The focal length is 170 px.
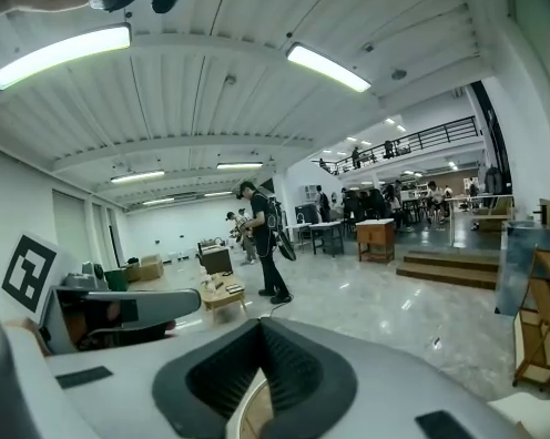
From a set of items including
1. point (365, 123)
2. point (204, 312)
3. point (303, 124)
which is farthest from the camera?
point (303, 124)

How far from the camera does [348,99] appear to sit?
2364mm

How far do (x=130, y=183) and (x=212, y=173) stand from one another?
2.153 m

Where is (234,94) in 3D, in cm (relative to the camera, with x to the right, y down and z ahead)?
(-50.4, -166.0, 192.5)

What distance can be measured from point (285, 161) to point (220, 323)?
14.726 feet

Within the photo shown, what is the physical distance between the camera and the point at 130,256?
3906 millimetres

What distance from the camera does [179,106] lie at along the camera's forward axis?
1820 millimetres

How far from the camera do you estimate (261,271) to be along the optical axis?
349.4cm

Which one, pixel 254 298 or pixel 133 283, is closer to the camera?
pixel 254 298

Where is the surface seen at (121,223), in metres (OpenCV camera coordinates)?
(-4.566, 0.027, 3.874)

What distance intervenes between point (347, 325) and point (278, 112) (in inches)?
121.51

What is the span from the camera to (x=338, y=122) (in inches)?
124.44

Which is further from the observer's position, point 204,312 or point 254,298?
point 254,298

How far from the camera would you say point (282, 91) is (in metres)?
2.055

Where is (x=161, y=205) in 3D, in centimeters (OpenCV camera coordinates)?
(-338.5, -46.8, 439.5)

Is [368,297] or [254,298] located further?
[254,298]

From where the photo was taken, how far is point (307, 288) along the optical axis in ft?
7.634

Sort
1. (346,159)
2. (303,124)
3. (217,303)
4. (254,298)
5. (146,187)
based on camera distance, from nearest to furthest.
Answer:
(217,303), (254,298), (303,124), (146,187), (346,159)

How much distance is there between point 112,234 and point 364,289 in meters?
6.387

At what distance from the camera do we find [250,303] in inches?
83.88

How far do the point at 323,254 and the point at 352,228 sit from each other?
1067mm

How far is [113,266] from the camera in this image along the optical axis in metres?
3.519

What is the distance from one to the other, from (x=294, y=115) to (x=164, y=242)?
469.2 cm
